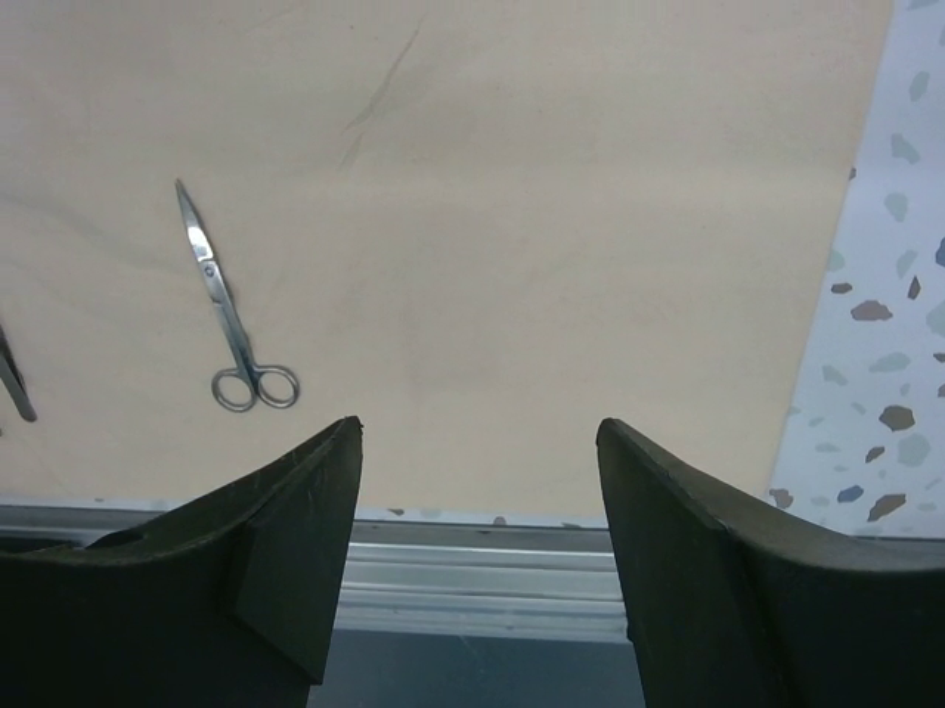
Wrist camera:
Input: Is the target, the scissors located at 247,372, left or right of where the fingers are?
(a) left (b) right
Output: a
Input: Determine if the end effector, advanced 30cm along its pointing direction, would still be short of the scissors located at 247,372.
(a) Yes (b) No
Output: b
